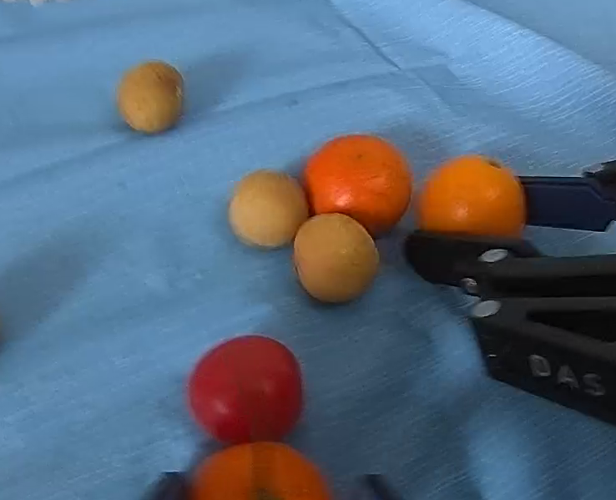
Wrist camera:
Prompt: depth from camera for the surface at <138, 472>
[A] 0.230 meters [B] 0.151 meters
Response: [B]

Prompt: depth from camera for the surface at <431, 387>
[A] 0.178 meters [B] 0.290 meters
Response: [A]

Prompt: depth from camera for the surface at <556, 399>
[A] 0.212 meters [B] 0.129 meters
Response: [B]

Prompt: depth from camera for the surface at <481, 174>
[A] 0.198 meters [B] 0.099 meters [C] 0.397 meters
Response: [A]

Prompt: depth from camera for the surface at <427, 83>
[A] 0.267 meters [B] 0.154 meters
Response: [A]

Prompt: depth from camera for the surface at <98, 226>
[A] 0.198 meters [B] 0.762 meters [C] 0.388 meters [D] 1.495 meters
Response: [A]

